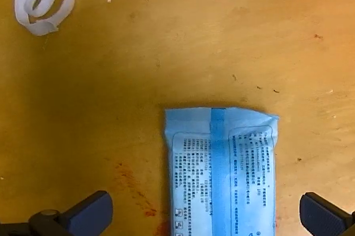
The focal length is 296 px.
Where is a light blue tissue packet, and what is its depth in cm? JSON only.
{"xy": [222, 193], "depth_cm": 19.1}
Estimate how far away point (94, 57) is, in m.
0.223
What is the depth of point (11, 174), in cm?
20.8
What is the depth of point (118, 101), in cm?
21.7
